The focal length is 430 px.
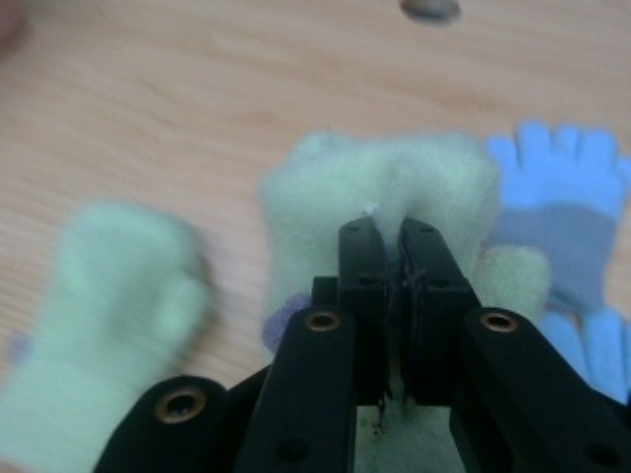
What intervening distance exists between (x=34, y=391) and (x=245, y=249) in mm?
103

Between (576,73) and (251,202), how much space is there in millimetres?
249

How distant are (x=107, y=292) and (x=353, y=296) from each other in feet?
0.467

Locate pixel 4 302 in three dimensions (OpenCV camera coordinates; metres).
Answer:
(-0.145, 0.031, 0.209)

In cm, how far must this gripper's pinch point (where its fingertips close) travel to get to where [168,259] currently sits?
11.1

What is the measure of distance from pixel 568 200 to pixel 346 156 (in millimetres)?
171

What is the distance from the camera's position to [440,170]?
102 millimetres

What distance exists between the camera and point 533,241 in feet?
0.662

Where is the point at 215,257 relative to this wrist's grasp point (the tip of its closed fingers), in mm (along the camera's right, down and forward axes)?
(-66, 4, 108)

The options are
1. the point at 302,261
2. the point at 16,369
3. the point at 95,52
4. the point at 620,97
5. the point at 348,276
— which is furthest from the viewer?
the point at 95,52

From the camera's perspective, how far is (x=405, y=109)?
27.6 cm

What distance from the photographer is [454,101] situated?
0.279 metres

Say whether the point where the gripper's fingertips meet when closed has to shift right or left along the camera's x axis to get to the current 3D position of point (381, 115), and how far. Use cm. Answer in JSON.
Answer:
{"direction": "right", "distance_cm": 2.7}

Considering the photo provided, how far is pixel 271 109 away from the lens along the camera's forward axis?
278 millimetres

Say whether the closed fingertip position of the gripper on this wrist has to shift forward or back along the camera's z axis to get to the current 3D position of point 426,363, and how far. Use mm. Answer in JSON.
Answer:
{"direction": "back", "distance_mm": 40}

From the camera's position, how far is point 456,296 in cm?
6.9

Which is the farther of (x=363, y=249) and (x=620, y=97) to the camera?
(x=620, y=97)

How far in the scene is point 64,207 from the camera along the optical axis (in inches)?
9.38

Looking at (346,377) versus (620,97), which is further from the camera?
(620,97)

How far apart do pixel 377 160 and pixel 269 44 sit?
0.829 feet

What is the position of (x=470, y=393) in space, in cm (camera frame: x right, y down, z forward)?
(2.4, 2.5, 6.5)

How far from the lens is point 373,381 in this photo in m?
0.073

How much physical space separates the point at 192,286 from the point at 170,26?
0.770 feet

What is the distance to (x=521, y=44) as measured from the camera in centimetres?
31.3

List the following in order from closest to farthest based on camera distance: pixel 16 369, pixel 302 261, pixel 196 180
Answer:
pixel 302 261 → pixel 16 369 → pixel 196 180

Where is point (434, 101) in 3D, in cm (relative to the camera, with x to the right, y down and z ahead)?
(7.9, -9.0, 28.0)

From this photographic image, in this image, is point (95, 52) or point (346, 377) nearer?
point (346, 377)
